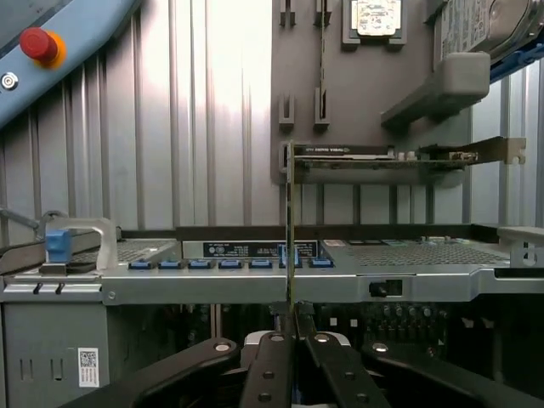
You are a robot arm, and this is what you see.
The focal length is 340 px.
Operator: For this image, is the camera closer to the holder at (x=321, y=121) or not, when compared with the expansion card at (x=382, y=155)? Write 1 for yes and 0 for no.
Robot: 0
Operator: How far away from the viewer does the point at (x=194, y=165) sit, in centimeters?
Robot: Estimated at 36.5 cm.
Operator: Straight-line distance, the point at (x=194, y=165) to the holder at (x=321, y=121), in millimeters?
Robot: The distance is about 144 mm.
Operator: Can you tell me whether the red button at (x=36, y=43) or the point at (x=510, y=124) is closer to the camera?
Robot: The red button at (x=36, y=43) is nearer the lens.
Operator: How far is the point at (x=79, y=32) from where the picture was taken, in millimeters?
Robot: The depth is 330 mm.
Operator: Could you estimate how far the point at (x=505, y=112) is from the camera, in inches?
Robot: 14.1 in or so.
